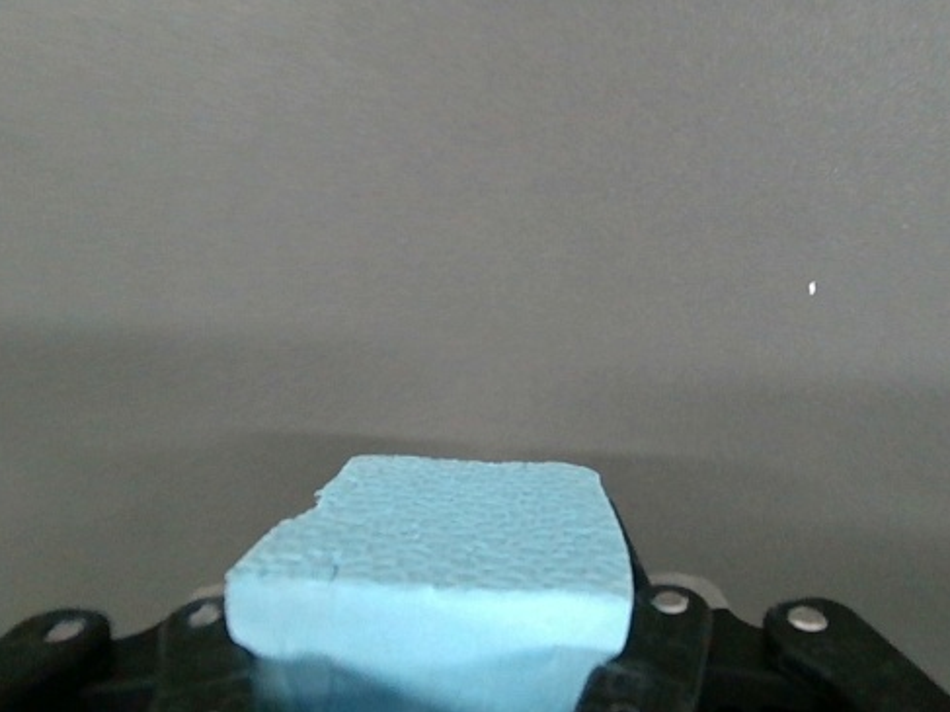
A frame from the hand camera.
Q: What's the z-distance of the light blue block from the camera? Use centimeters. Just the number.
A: 10.1
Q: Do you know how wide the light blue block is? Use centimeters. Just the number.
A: 5.5
